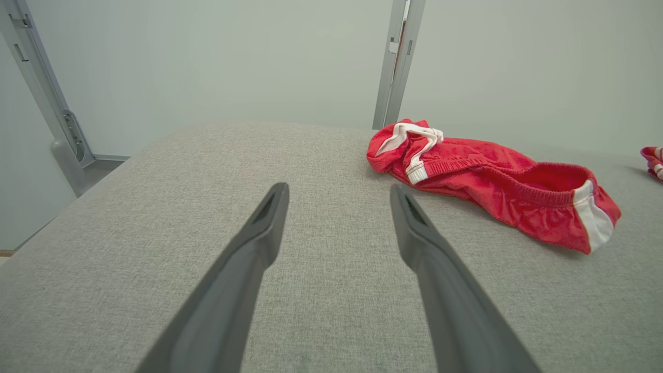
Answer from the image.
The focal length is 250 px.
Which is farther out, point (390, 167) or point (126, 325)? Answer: point (390, 167)
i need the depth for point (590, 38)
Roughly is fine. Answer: approx. 63 cm
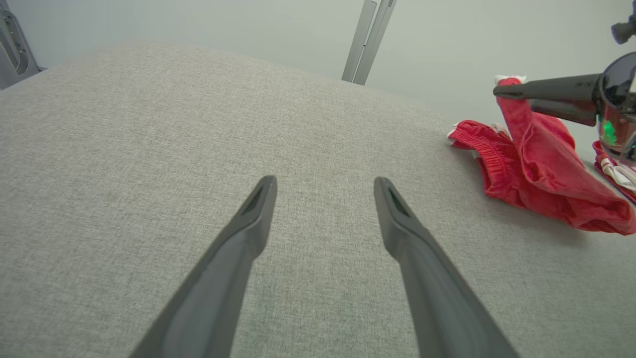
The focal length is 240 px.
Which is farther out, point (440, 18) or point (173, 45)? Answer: point (440, 18)
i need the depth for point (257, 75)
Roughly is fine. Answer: approx. 34 cm
